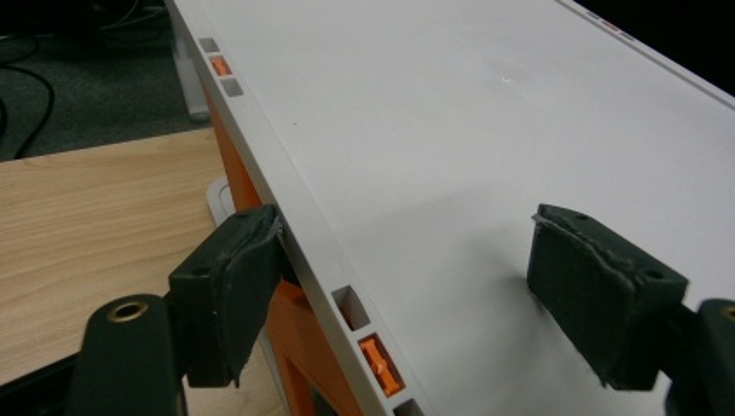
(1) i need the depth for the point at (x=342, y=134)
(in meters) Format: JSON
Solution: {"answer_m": 0.151}
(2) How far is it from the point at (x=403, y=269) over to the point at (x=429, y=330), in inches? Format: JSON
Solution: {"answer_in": 0.7}
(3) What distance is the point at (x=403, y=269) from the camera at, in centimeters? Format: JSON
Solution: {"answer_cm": 10.2}
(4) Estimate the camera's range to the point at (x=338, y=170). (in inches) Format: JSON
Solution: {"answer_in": 5.2}
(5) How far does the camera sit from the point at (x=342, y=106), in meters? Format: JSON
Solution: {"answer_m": 0.165}
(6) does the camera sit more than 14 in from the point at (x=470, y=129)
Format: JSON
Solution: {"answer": false}
